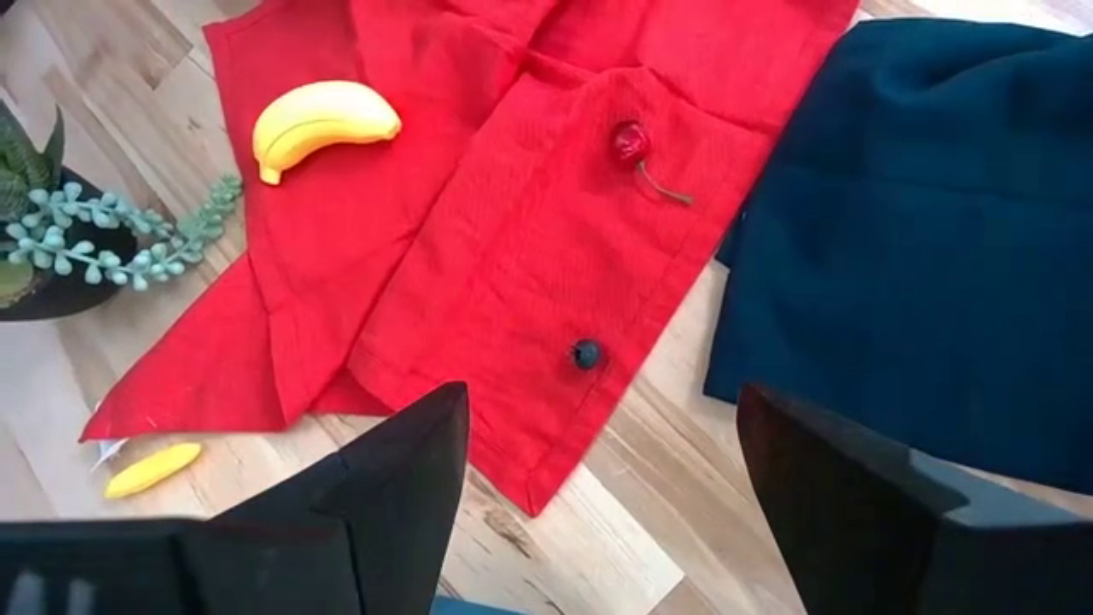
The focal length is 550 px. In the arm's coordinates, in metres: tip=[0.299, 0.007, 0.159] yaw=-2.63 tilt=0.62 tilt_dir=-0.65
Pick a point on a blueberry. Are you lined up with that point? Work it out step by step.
Blueberry: at (588, 356)
Spot straight below the gripper: (675, 414)
Gap right in the picture ≈ -0.039 m
Gap up in the picture ≈ 0.028 m
Picture right, in the arm's axes = (cos(yaw), sin(yaw)) = (cos(-2.63), sin(-2.63)) = (-0.872, -0.490)
Picture up, in the arm's axes = (-sin(yaw), cos(yaw)) = (0.490, -0.872)
Move = gap right · picture right + gap up · picture up = -0.039 · (-0.872, -0.490) + 0.028 · (0.490, -0.872) = (0.048, -0.005) m
New position = tip + move = (0.299, 0.007) + (0.048, -0.005) = (0.347, 0.002) m
Length of the move = √(0.048² + (-0.005)²) = 0.048 m
Lined up (within 0.02 m)? 0.048 ≥ 0.02, so no
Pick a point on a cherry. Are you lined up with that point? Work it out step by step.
Cherry: at (631, 140)
Spot straight below the gripper: (675, 414)
Gap right in the picture ≈ -0.015 m
Gap up in the picture ≈ 0.137 m
Picture right, in the arm's axes = (cos(yaw), sin(yaw)) = (cos(-2.63), sin(-2.63)) = (-0.872, -0.490)
Picture up, in the arm's axes = (-sin(yaw), cos(yaw)) = (0.490, -0.872)
Move = gap right · picture right + gap up · picture up = -0.015 · (-0.872, -0.490) + 0.137 · (0.490, -0.872) = (0.080, -0.112) m
New position = tip + move = (0.299, 0.007) + (0.080, -0.112) = (0.379, -0.105) m
Length of the move = √(0.080² + (-0.112)²) = 0.138 m
Lined up (within 0.02 m)? 0.138 ≥ 0.02, so no
